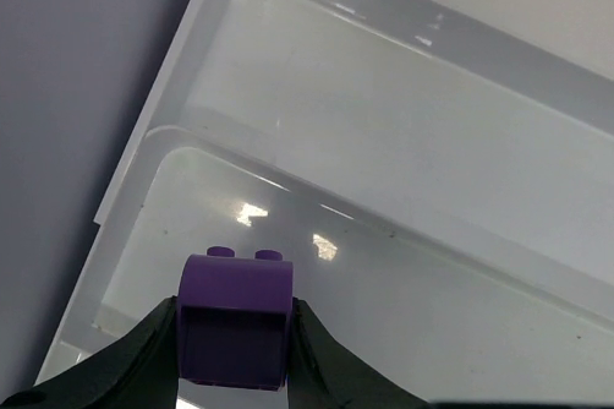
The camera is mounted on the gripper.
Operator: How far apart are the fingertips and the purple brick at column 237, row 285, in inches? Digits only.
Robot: 0.7
